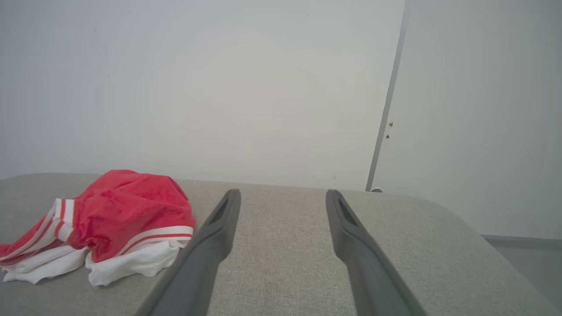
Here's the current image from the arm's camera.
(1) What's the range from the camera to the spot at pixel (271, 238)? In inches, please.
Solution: Looks like 12.4 in.
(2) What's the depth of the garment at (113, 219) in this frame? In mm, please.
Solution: Roughly 219 mm from the viewpoint.
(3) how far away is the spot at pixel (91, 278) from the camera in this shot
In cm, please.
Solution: Close to 21.4 cm.
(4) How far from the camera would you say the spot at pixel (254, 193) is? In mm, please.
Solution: It's 446 mm away.
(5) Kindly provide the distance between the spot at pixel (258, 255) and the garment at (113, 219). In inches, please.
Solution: Roughly 6.6 in.
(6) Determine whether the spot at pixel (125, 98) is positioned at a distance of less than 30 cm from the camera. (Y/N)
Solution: N
